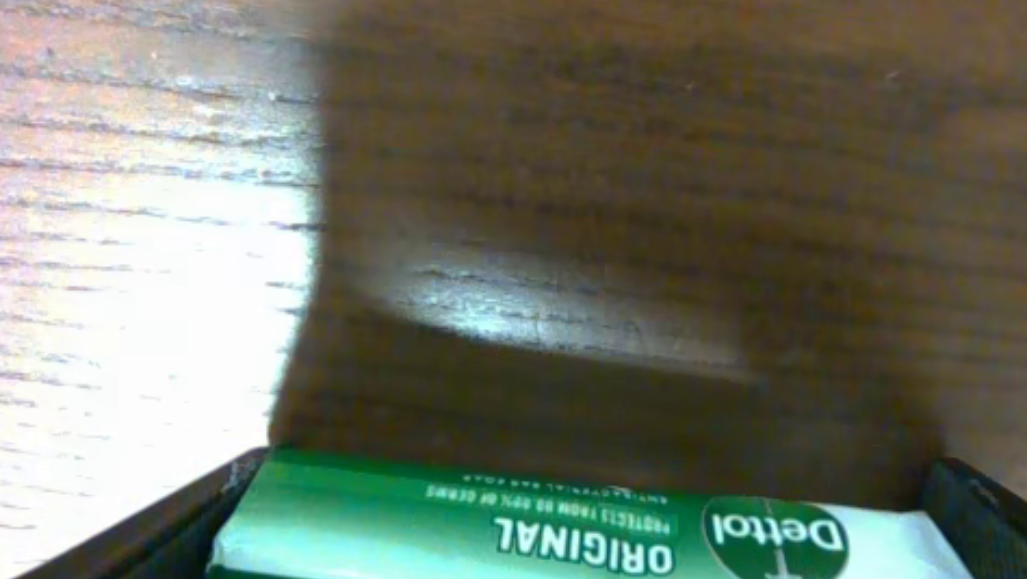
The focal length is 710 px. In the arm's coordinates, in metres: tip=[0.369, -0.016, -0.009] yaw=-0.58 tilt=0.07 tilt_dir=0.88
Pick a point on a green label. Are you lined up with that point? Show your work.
Green label: at (781, 545)
Going straight down, the gripper lands at: (596, 495)
Gap right in the picture ~ 0.020 m
Gap up in the picture ~ 0.010 m (as if seen from straight overhead; perspective puts the point's pixel below the landing spot)
Picture right, in the arm's axes = (cos(yaw), sin(yaw)) = (cos(-0.58), sin(-0.58)) = (0.836, -0.548)
Picture up, in the arm's axes = (-sin(yaw), cos(yaw)) = (0.548, 0.836)
Move = gap right * picture right + gap up * picture up = 0.020 * (0.836, -0.548) + 0.010 * (0.548, 0.836) = (0.022, -0.003) m
Goal = tip + move = (0.369, -0.016) + (0.022, -0.003) = (0.391, -0.019) m
Distance to move = sqrt(0.022**2 + (-0.003)**2) = 0.022 m
Lined up (within 0.02 m)? 0.022 >= 0.02, so no
